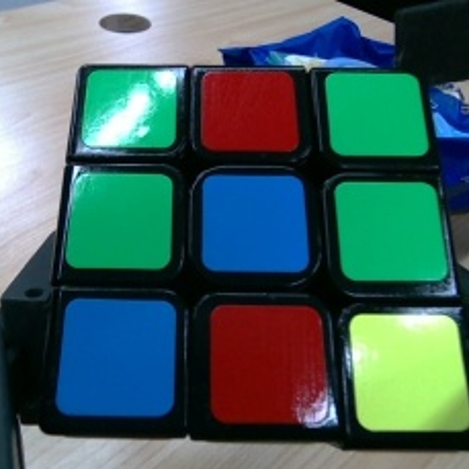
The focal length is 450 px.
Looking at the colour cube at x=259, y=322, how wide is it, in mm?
67 mm
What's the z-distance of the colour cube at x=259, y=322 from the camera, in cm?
7.1 cm
